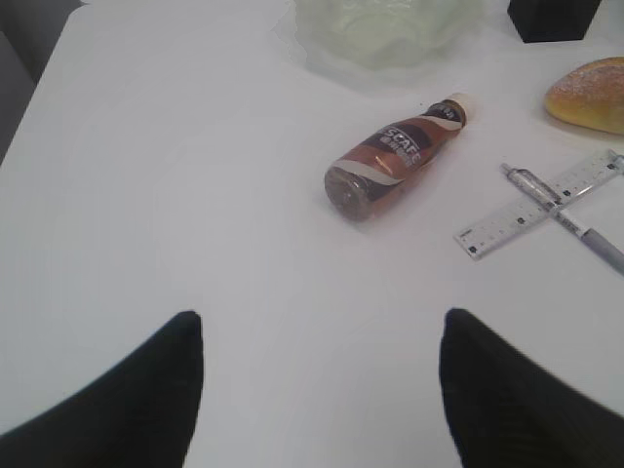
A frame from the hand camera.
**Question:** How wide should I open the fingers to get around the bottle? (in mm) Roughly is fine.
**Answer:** 47 millimetres

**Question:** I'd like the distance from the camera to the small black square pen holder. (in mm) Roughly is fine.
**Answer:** 551 millimetres

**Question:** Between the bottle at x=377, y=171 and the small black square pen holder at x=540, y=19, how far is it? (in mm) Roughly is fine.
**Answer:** 325 millimetres

